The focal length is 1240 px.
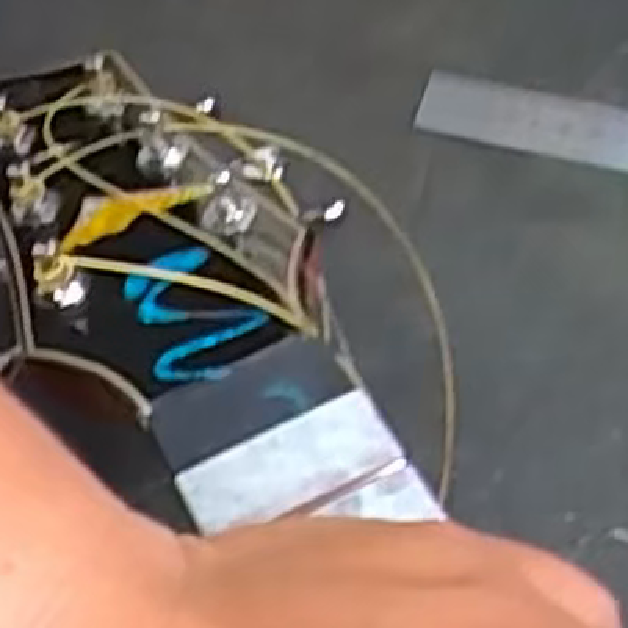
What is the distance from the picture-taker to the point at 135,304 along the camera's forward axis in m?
0.30

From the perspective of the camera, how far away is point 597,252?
1.319 feet

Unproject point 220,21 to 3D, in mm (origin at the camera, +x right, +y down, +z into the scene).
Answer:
(-34, -106, 465)

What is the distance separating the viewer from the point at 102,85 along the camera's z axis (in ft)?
1.18

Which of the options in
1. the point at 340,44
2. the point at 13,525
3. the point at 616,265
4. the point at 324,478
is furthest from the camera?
the point at 340,44

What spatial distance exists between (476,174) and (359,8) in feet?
0.28

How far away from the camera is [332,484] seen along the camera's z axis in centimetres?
24.8

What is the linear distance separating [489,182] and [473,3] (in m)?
0.08

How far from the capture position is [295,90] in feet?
1.45

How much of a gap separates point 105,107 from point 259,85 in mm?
102

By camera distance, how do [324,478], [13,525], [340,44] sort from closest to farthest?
[13,525] → [324,478] → [340,44]

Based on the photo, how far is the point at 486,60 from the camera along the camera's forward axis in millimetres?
445

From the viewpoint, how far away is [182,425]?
0.848 feet

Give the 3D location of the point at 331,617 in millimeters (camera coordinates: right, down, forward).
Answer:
(3, 47, 187)

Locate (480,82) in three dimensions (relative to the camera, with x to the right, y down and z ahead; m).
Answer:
(0.058, -0.081, 0.442)

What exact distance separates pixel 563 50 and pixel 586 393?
135 mm

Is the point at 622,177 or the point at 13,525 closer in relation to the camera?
the point at 13,525

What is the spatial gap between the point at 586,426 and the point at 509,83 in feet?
0.44

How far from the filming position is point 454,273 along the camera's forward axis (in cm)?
40.2

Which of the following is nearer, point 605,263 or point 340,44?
point 605,263

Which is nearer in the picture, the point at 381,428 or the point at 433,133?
the point at 381,428

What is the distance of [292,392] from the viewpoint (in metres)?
0.26

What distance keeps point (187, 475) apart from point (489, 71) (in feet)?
0.80
